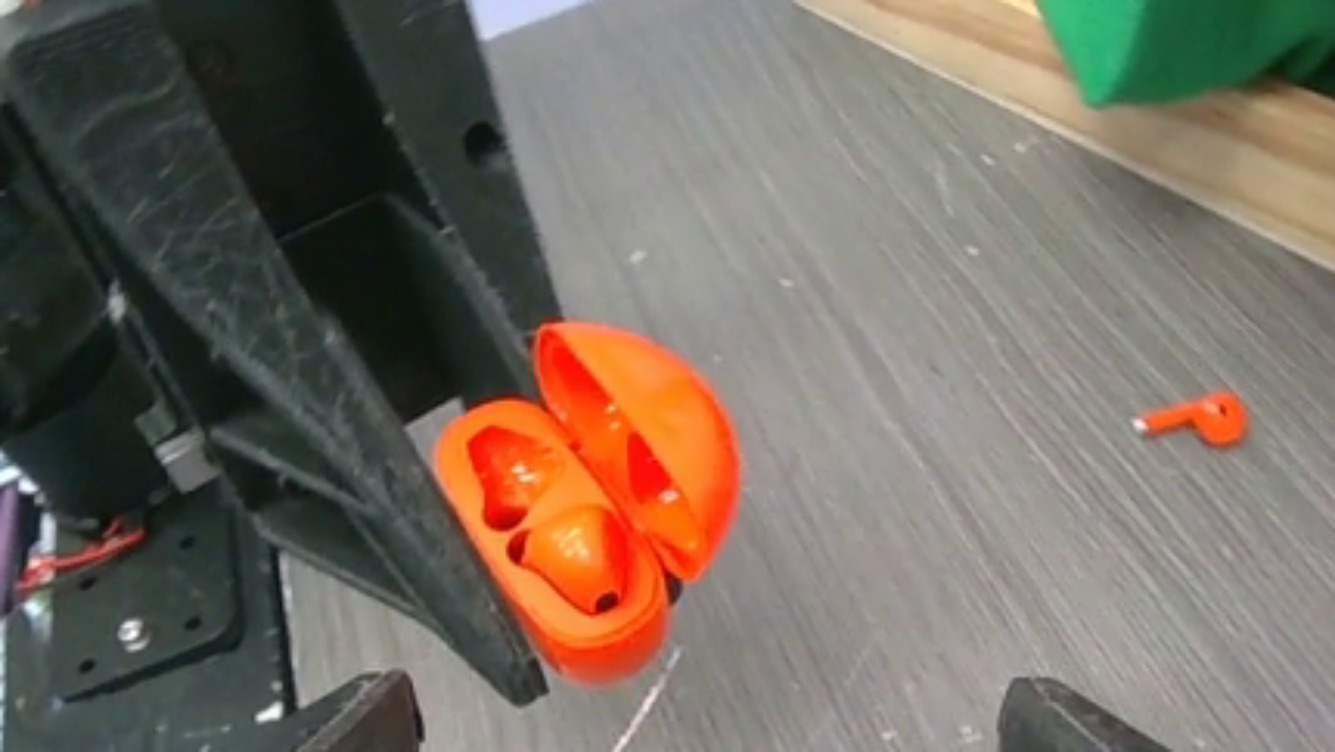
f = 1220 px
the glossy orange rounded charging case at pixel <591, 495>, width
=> 1.7 inches
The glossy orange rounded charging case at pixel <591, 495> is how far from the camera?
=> 7.3 inches
